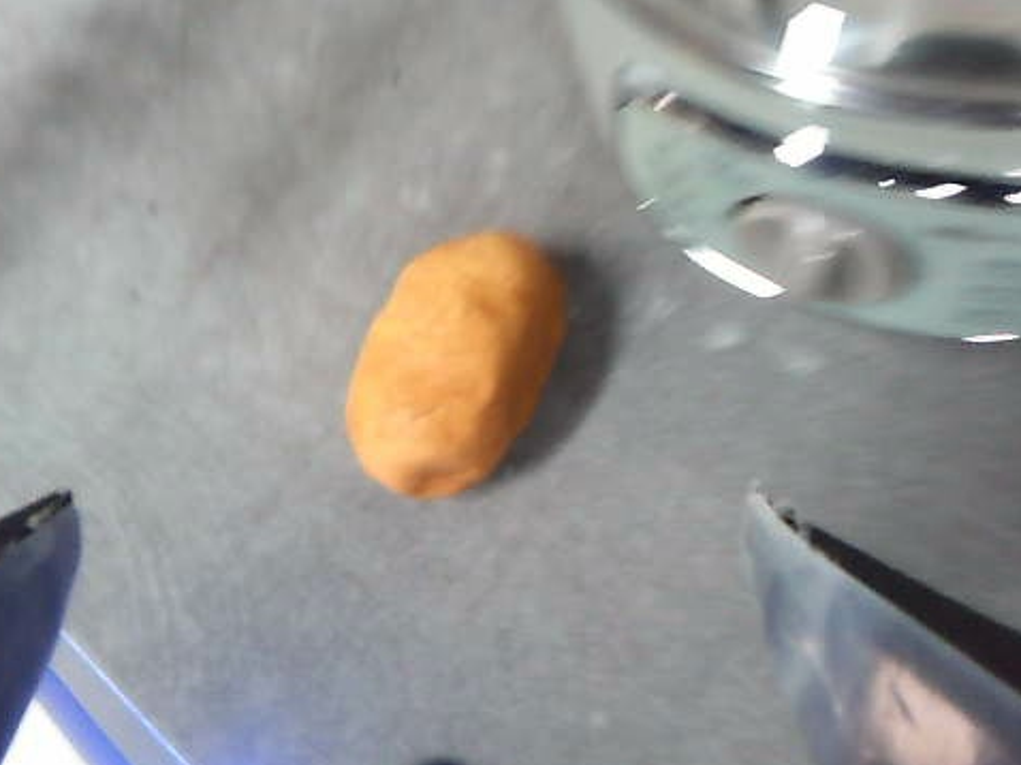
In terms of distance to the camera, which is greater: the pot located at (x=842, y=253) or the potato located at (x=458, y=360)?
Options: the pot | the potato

the potato

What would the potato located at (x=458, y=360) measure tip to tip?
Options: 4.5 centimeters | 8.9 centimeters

8.9 centimeters

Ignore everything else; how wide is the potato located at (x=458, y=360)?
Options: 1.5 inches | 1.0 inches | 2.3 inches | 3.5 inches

2.3 inches

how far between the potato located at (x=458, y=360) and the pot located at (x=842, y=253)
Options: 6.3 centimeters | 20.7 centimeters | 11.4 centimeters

11.4 centimeters

